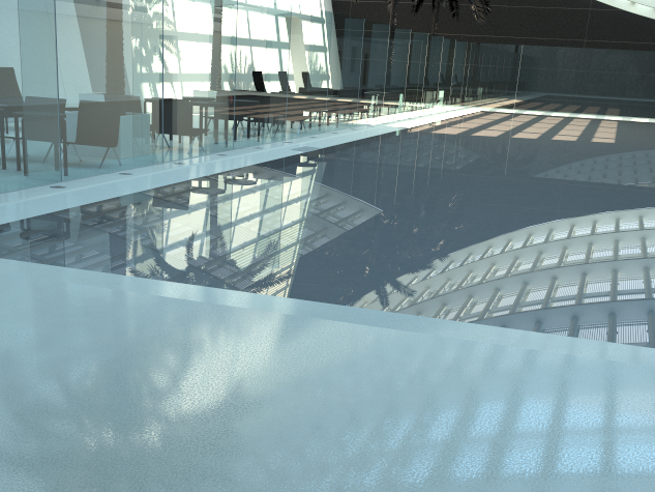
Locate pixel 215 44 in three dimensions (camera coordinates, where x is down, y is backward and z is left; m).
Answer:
(-3.30, -15.82, 1.88)

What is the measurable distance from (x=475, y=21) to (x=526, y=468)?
40823mm

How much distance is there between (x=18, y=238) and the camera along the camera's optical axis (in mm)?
8264

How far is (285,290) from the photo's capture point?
697 centimetres

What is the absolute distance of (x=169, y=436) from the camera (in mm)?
3957

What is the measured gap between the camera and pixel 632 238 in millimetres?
10300

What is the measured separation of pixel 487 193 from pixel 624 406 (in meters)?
8.87

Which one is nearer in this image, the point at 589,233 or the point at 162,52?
the point at 589,233

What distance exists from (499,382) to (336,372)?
0.90m

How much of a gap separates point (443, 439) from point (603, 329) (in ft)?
8.84

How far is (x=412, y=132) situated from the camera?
25057 mm

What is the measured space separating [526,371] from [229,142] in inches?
479

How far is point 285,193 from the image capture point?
1222cm

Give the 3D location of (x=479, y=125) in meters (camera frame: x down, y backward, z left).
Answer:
(-3.64, -29.53, -4.72)

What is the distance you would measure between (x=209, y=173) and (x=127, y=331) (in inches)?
333

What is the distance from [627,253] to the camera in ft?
30.9

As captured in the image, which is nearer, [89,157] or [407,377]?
[407,377]

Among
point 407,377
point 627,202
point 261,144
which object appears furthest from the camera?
point 261,144

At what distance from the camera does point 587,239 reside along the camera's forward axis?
1006 cm

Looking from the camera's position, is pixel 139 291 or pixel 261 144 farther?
pixel 261 144

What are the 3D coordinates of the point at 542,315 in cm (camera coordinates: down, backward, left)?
(51, -672, -158)

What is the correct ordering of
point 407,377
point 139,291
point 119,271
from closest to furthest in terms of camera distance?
point 407,377 < point 139,291 < point 119,271

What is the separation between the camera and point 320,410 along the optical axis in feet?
14.4
